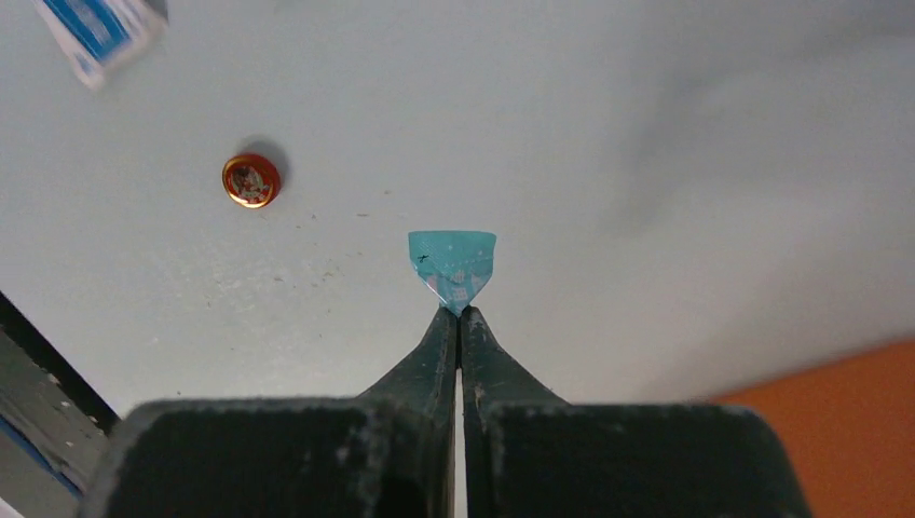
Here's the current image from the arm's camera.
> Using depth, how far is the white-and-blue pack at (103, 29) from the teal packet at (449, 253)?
0.185 m
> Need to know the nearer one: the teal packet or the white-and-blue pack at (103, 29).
the teal packet
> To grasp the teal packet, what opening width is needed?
0.021 m
